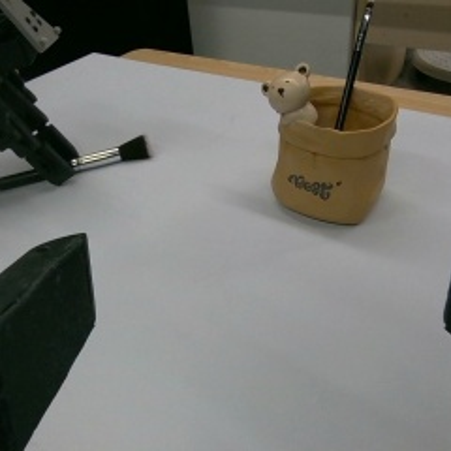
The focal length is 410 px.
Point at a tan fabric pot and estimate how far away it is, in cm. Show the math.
Location: (333, 155)
Opposite edges: (279, 142), (386, 163)
Size in the image = sqrt((386 - 279)^2 + (163 - 142)^2) = 109 px
True size ≈ 7.2 cm
Depth = focal length * true size / size in the image = 410 * 7.2 / 109 = 27.1 cm
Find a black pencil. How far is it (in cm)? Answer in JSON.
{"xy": [356, 64], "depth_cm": 28.5}
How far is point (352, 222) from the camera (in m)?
0.290
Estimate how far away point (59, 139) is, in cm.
37.6
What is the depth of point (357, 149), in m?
0.251
